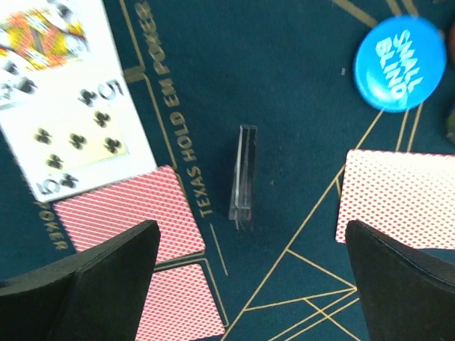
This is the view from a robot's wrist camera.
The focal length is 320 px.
### I'm curious how wide the slanted card at pixel (75, 134) is.
[A] 2.4in
[B] 3.6in
[A] 2.4in

### Depth to the red-backed card at pixel (99, 213), please.
[A] 4.8in
[B] 8.6in
[B] 8.6in

